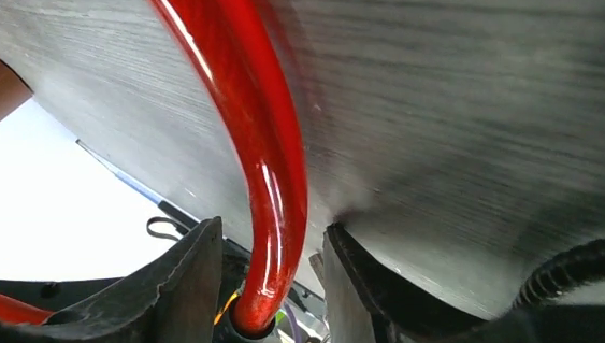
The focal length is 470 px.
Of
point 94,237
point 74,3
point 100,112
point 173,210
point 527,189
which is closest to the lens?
point 527,189

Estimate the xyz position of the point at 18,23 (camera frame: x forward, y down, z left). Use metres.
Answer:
(0.197, -0.065, 0.125)

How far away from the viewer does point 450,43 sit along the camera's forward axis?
5.3cm

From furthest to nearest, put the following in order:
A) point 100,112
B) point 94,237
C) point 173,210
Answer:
point 94,237, point 173,210, point 100,112

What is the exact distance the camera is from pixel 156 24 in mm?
101

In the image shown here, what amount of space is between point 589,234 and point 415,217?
0.039 m

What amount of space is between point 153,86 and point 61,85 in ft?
0.551

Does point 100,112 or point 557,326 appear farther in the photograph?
point 100,112

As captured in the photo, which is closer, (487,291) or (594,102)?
(594,102)

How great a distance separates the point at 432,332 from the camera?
64 millimetres

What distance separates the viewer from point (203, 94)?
0.121 m

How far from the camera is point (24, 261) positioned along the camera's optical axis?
2.098 feet

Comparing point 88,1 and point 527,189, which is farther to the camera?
point 88,1

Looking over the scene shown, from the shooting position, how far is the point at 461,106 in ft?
0.201

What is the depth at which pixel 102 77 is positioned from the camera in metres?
0.184

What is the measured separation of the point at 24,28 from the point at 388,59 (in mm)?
199

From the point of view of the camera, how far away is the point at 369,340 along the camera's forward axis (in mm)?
73

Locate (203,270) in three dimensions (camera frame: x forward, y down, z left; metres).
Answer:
(0.112, 0.024, 0.024)

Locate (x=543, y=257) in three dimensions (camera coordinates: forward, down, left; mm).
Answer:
(81, 15, -41)

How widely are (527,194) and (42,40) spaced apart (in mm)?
203

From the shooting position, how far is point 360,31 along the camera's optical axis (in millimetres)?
61

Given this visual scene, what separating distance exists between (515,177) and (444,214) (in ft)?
0.085
